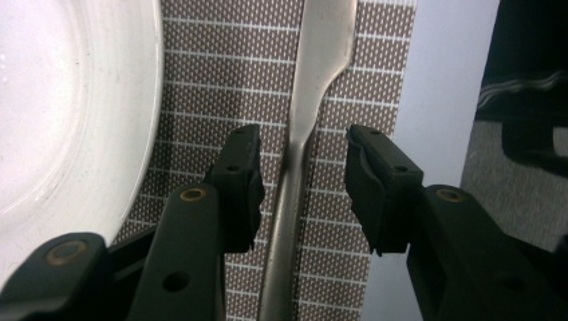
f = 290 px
Q: the placemat at (215,74) further from lens than pixel (423,278)
Answer yes or no.
A: yes
Q: What's the range from the camera to pixel (486,47) (millimetres)?
A: About 111 mm from the camera.
Q: Quick one: depth of pixel (338,146) (millimetres)?
A: Its depth is about 120 mm.
Q: How far away from the viewer does pixel (343,55) sit (millimetres)?
A: 114 mm or so.
Q: Depth estimate for pixel (173,154), please. [millimetres]
A: It's 126 mm away.
Q: Looking at this photo, what's the depth of pixel (59,47) (millimetres)?
A: About 114 mm.
